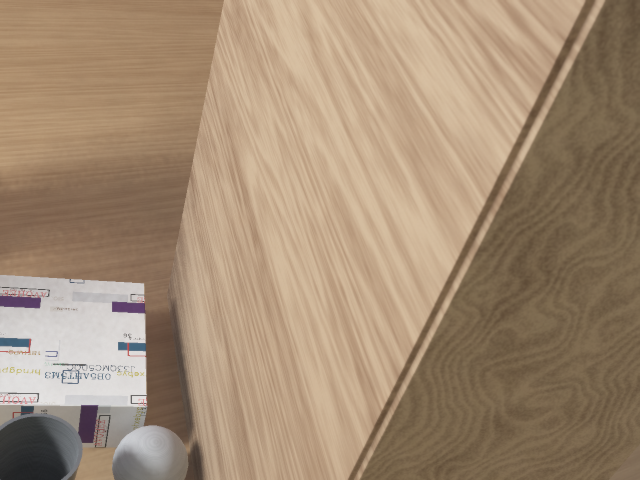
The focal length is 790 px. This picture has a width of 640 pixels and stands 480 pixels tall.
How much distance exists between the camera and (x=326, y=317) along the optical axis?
0.437 m

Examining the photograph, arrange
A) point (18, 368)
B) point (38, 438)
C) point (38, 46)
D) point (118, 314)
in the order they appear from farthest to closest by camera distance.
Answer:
point (38, 46)
point (118, 314)
point (18, 368)
point (38, 438)

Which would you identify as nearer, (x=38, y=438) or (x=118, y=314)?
(x=38, y=438)

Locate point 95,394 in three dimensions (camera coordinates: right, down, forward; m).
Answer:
(-0.202, 0.139, 0.712)

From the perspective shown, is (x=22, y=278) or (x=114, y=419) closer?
(x=114, y=419)

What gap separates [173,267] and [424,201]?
0.587 metres

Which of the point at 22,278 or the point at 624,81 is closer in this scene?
the point at 624,81

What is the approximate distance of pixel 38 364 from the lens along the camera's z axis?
2.363 feet

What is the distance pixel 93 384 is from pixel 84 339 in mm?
55

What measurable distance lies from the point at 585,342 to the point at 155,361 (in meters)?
0.567

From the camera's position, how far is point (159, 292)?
917mm

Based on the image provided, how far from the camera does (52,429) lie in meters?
0.644

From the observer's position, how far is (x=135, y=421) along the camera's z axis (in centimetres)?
72.8

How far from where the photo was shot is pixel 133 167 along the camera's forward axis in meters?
1.082

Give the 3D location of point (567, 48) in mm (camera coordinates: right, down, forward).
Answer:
(79, -61, 252)

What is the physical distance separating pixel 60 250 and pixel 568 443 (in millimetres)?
672

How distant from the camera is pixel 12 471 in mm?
658

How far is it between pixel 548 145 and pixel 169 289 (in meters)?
0.682

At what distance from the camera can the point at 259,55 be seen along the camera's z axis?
1.899ft

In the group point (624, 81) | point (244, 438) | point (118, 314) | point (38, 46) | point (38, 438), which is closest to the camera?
point (624, 81)

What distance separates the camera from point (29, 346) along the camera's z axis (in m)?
0.733

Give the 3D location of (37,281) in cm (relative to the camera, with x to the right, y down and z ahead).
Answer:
(-28.4, 4.2, 79.5)

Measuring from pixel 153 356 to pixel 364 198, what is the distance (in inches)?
20.25
